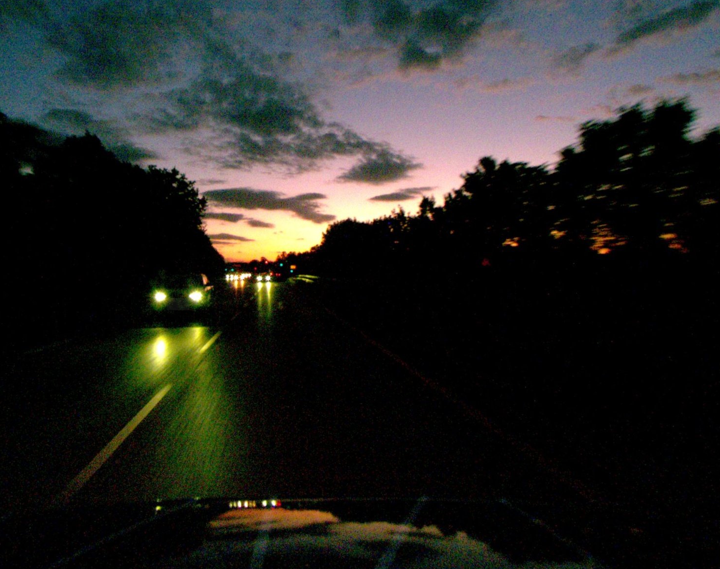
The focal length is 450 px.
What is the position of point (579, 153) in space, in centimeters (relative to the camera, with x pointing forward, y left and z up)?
(2585, -1112, 689)

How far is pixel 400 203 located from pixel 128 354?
196 feet

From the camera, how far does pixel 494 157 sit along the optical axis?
1488 inches

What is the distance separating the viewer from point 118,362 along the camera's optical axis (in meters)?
7.94

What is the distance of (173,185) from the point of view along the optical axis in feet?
191

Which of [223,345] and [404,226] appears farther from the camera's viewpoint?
[404,226]

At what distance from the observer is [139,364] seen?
779 centimetres

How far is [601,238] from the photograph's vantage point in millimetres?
26238

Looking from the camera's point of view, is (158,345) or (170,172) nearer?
(158,345)

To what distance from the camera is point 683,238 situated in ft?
76.3

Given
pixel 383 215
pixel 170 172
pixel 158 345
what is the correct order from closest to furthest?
pixel 158 345
pixel 170 172
pixel 383 215

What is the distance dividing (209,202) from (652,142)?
51835 millimetres

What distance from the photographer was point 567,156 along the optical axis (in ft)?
89.2

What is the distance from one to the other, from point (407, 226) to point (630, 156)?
39980 millimetres

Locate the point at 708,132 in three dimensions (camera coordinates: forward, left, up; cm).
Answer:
(2283, -1492, 672)

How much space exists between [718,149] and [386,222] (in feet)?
158

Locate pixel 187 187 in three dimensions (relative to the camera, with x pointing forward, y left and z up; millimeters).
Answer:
(58586, 24111, 13511)

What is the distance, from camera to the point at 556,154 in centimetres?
2764

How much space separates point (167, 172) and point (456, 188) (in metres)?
38.6

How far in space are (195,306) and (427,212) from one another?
43125 millimetres

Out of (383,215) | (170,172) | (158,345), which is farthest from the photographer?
(383,215)

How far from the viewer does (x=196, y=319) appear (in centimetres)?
1573
